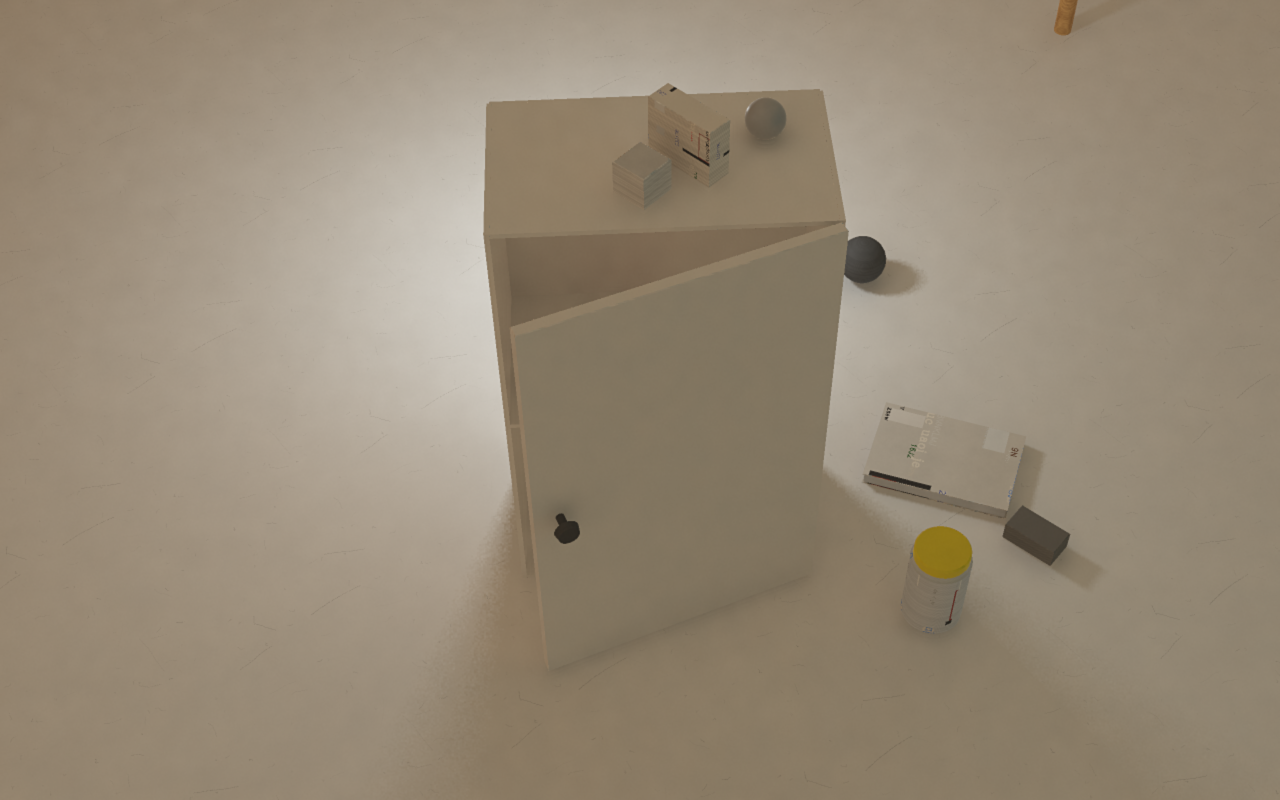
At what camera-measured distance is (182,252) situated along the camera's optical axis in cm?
247.7

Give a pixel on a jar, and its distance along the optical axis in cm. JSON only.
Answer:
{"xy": [936, 579], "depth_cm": 195.1}

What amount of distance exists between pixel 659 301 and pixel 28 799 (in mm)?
937

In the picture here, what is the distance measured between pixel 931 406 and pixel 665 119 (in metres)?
0.75

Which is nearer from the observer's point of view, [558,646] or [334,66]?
[558,646]

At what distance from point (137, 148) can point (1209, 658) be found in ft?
5.65

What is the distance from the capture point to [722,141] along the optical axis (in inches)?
65.50

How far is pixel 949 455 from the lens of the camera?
7.182ft

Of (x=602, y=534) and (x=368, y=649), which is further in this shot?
(x=368, y=649)

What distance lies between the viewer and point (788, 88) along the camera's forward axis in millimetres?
2701

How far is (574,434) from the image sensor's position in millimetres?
1704

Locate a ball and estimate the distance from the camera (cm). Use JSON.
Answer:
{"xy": [864, 259], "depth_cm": 236.8}

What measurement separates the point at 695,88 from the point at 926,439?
79.1cm

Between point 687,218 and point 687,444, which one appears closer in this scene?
point 687,218

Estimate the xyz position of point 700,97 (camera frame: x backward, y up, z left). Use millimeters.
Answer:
(-1784, 317, -63)

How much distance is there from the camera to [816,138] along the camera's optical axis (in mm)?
1739

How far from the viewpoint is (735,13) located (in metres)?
2.83

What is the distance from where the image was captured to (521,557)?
2.06 meters

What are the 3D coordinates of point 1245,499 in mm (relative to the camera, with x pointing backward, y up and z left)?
(-2159, -126, -768)
